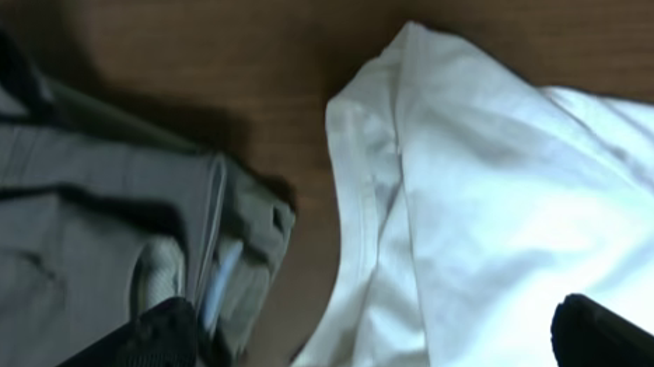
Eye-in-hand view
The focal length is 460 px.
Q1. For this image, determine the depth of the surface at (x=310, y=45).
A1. 28.9 centimetres

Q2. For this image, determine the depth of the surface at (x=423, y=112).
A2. 26.4 centimetres

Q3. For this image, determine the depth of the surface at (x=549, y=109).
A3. 25.2 centimetres

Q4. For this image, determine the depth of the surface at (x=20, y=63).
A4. 25.2 centimetres

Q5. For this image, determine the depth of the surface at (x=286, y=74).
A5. 28.8 centimetres

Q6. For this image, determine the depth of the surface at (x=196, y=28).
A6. 29.9 centimetres

